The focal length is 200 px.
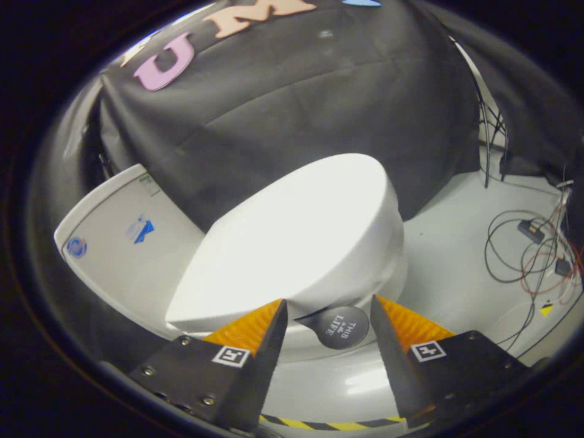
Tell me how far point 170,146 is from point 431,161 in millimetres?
1039

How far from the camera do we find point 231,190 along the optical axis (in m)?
0.762

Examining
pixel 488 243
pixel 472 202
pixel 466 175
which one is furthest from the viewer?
pixel 466 175

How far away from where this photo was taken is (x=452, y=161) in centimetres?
62.2

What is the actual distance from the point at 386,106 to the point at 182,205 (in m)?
0.934

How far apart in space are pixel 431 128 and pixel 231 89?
720 millimetres

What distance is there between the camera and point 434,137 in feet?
1.773

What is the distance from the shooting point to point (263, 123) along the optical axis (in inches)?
23.27

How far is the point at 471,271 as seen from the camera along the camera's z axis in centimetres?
39.9

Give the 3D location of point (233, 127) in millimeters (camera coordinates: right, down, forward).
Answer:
(-216, -358, 604)

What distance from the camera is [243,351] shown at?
7.0 centimetres

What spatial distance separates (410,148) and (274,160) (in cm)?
48.8

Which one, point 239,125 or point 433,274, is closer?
point 433,274

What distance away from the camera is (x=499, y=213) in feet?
1.565

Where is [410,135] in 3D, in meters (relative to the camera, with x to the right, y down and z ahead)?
(0.398, -0.348, 0.551)

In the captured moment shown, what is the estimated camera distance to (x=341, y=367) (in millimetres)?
342

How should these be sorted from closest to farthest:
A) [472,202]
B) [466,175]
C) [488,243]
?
[488,243] → [472,202] → [466,175]

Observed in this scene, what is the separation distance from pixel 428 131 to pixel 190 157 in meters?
0.901

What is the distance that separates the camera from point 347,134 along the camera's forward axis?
587 millimetres

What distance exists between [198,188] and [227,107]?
388mm

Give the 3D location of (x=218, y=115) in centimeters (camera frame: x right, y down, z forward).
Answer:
(-27.4, -41.0, 57.5)

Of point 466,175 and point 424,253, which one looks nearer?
point 424,253

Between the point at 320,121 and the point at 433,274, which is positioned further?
the point at 320,121
